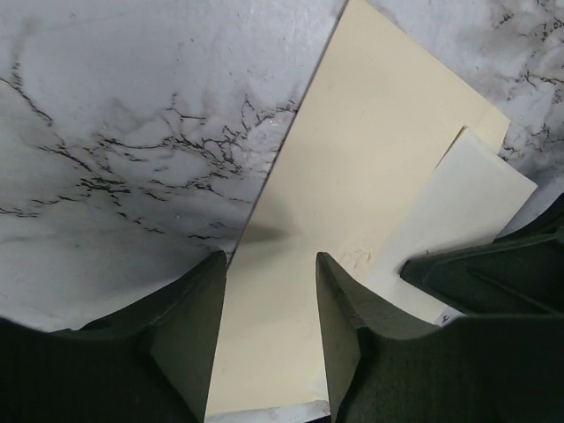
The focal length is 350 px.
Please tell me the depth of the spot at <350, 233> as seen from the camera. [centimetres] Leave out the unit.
18
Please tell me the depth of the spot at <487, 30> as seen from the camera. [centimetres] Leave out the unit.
16
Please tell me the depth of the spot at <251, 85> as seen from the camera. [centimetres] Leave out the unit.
12
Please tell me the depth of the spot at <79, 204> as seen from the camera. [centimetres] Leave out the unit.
12
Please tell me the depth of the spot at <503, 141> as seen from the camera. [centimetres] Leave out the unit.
20
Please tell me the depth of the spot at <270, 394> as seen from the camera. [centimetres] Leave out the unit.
22
